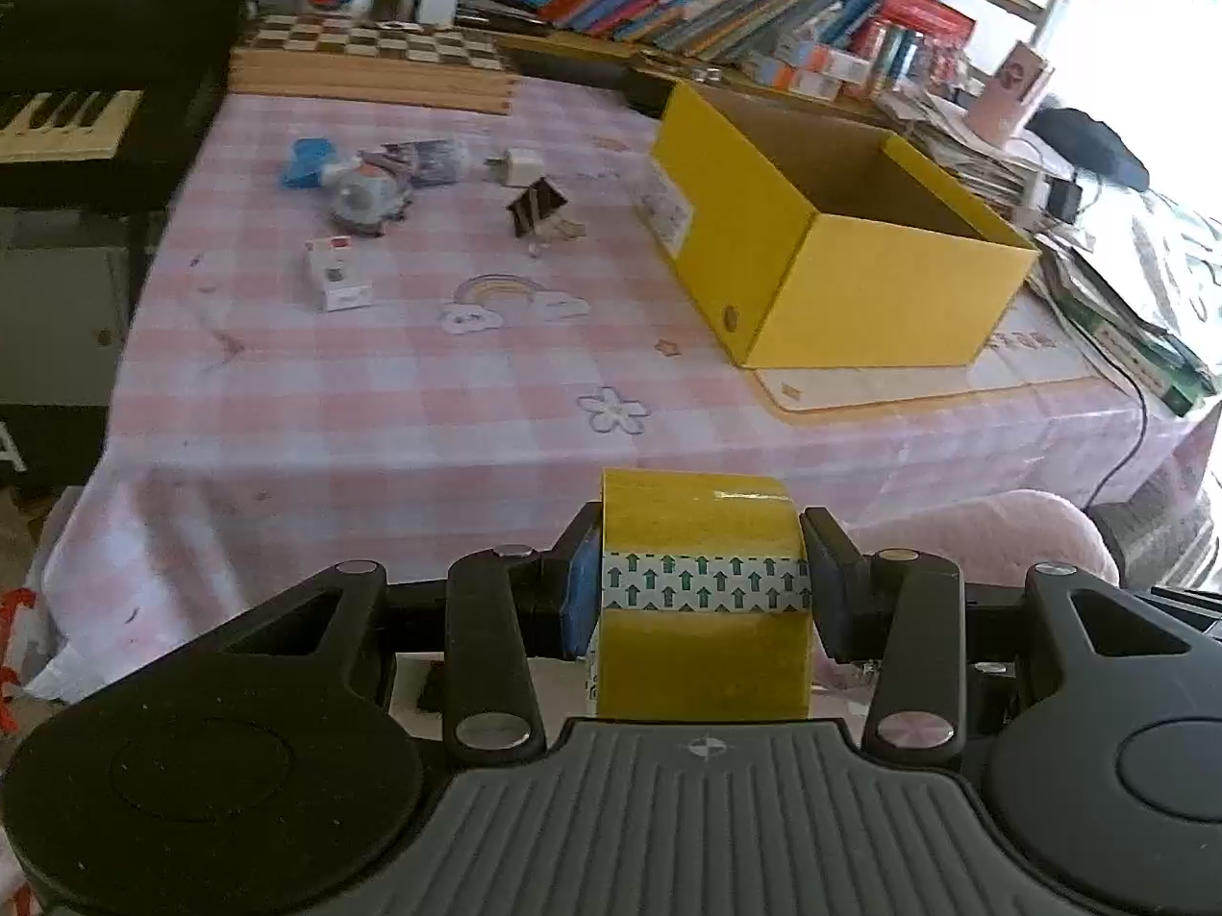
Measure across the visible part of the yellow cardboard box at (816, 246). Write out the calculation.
True size: about 30.2 cm
Endpoints: (641, 206), (1014, 292)
Apparent size = sqrt((1014 - 641)^2 + (292 - 206)^2) = 383 px
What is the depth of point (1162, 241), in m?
1.706
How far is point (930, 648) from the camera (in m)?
0.074
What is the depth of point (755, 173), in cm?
44.3
